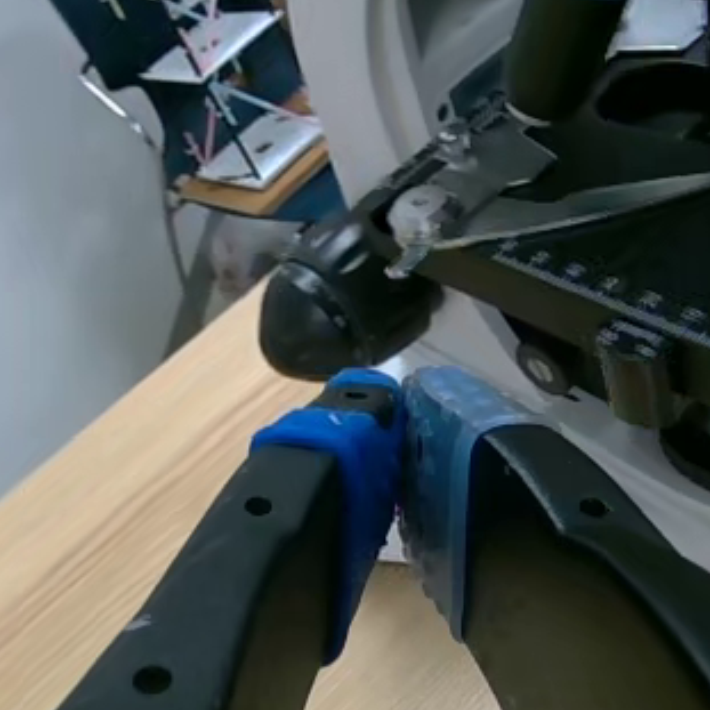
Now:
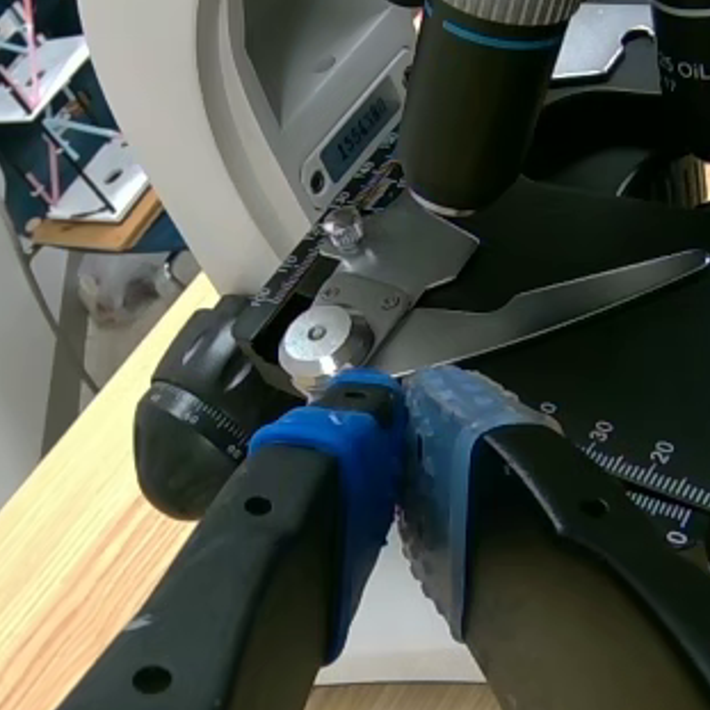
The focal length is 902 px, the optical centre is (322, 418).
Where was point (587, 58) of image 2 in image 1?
[669, 36]
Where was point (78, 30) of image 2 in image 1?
[258, 4]
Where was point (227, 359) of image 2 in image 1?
[346, 249]
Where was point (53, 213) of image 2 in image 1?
[203, 172]
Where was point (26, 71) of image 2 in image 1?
[202, 39]
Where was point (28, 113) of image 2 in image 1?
[198, 75]
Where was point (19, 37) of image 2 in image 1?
[201, 7]
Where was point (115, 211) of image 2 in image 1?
[260, 178]
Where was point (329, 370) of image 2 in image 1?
[423, 231]
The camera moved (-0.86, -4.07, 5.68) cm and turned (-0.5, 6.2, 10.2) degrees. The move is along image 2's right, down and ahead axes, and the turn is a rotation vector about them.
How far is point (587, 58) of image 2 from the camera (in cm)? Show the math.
Same point in image 1: (669, 36)
Lens distortion: small
With the camera's turn undone = (669, 36) rotated by (0.5, -6.2, -10.2) degrees = (492, -7)
Shift in x = 492 - 587 = -95 px
Pixels from centre = 492 - 322 = 170 px
Depth = (focal length · move right - pixels from centre · move ahead) / shift = (902 · (-0.86) - 170 · 5.68) / (-95) = (-775.72 - 965.6) / (-95) = -1741.32 / (-95) = 18.3 cm
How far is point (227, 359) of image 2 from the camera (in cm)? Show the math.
Same point in image 1: (346, 249)
Lens distortion: small
With the camera's turn undone = (346, 249) rotated by (0.5, -6.2, -10.2) degrees = (217, 247)
Shift in y = 247 - 359 = -112 px
Pixels from centre = 247 - 418 = -171 px
Depth = (focal length · move down - pixels from centre · move ahead) / shift = (902 · (-4.07) - (-171) · 5.68) / (-112) = (-3671.14 - (-971.28)) / (-112) = -2699.86 / (-112) = 24.1 cm
